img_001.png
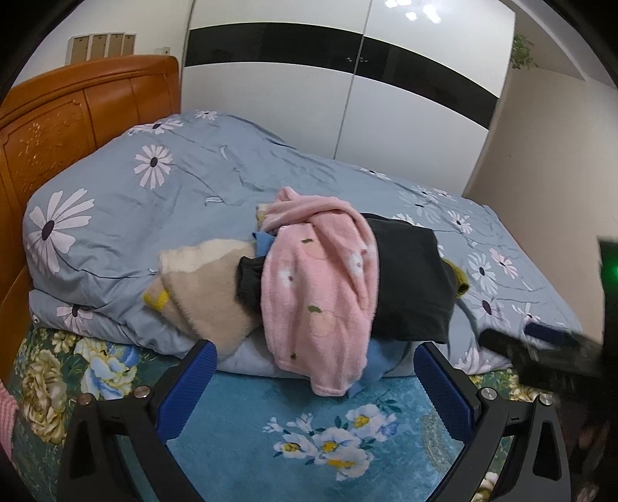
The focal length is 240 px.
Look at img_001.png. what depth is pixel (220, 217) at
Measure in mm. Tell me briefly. Roughly 574 millimetres from the viewpoint.
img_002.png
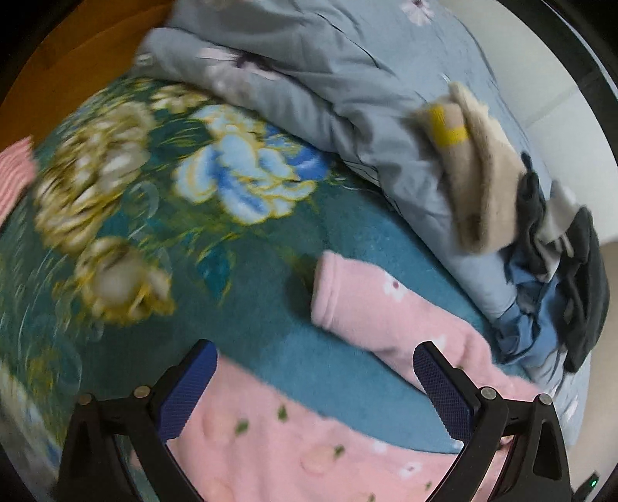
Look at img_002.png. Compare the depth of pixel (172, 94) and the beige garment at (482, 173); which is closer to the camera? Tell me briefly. The beige garment at (482, 173), I think.
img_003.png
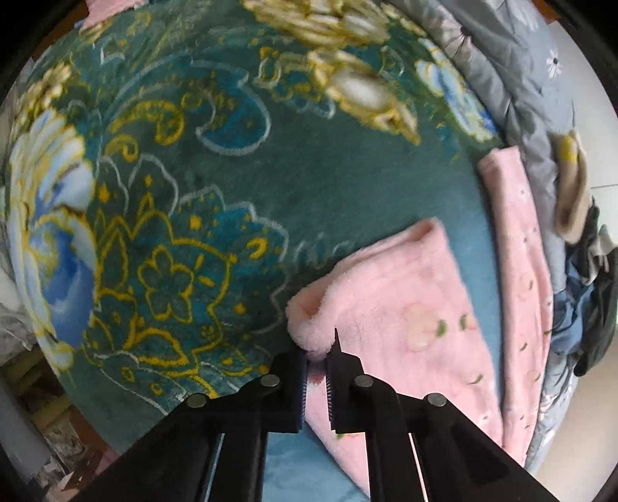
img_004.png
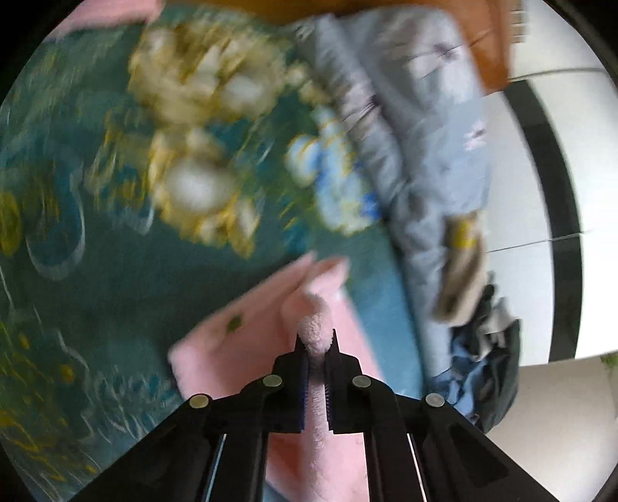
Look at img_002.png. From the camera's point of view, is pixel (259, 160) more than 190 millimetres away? Yes
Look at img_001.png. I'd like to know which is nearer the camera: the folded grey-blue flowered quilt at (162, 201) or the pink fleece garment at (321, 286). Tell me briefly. The nearer one is the pink fleece garment.
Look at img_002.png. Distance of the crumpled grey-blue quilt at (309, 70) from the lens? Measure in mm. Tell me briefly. The crumpled grey-blue quilt at (309, 70) sits about 204 millimetres away.
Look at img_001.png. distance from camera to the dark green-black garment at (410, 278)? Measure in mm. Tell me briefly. About 364 millimetres.
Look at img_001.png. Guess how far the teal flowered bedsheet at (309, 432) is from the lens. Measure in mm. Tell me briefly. It's roughly 337 millimetres from the lens.
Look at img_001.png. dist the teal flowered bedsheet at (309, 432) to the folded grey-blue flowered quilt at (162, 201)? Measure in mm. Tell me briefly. Looks like 602 millimetres.
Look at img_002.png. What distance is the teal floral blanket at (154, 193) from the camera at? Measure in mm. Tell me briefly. Estimated at 213 millimetres.
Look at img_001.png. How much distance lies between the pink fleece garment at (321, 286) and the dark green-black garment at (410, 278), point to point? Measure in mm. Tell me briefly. Looks like 152 millimetres.
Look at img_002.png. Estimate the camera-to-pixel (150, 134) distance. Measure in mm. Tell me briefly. 222 millimetres, roughly.
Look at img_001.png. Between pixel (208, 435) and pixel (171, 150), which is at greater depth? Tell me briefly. Looks like pixel (171, 150).
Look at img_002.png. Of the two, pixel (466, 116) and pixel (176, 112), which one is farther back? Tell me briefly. The farther one is pixel (176, 112).
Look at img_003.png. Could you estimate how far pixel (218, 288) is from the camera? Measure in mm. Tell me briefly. Close to 138 millimetres.
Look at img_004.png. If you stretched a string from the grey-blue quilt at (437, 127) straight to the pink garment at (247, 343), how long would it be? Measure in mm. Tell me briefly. Around 397 millimetres.
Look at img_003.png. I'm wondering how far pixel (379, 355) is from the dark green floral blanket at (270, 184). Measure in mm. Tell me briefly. Looks like 137 millimetres.
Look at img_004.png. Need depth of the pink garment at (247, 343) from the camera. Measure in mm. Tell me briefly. Depth: 169 millimetres.
